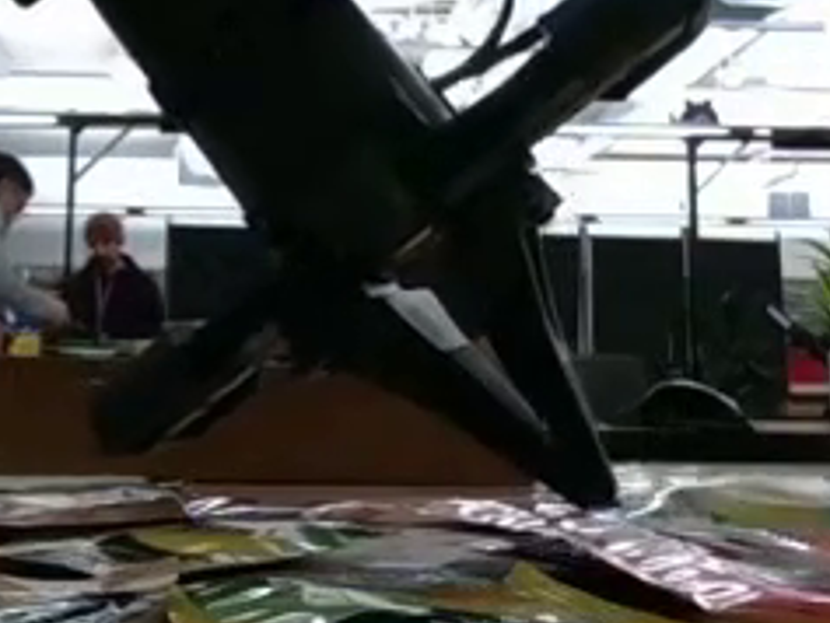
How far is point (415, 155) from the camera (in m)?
0.31
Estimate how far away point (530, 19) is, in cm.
25.6
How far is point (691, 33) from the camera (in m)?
0.29
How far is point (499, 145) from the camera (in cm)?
27.6
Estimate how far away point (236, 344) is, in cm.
30.6
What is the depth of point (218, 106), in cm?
28.3
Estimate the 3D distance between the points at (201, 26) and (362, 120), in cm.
4.8
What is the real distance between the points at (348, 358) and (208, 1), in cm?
9.3
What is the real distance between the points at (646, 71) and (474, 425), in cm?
10.4
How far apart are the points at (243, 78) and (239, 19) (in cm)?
1.4
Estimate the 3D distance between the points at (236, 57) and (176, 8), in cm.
2.1
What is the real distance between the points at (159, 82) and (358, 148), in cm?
5.4
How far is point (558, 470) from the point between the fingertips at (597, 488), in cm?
1.3
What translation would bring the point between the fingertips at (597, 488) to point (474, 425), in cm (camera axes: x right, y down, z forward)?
-3.1, -1.6, -0.7
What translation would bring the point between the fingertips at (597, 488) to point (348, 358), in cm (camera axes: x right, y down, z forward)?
-6.2, -3.2, -0.9
